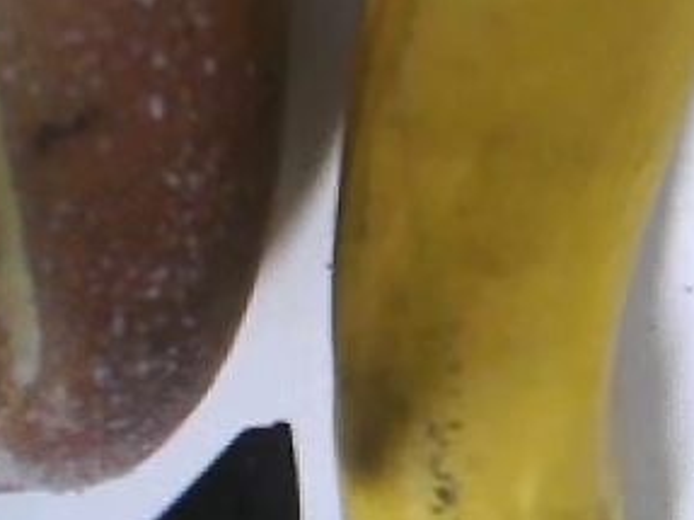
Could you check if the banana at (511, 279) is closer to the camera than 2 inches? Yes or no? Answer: No.
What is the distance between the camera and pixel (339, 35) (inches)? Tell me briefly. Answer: Somewhere near 5.9 inches.
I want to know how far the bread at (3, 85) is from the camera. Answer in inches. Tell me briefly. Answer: Depth: 4.0 inches.
